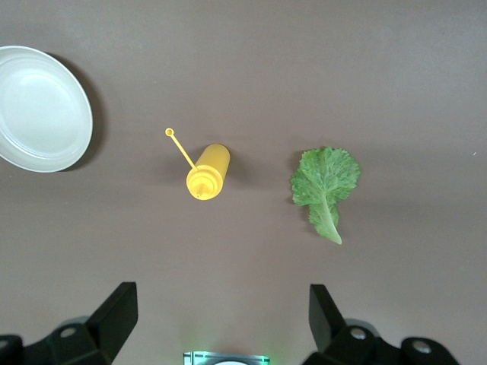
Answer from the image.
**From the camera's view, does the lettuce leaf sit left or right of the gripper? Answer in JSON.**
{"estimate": "right"}

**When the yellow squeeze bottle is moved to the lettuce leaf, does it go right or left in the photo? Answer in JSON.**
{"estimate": "right"}

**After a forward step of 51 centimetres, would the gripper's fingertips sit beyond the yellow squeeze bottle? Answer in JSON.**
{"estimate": true}

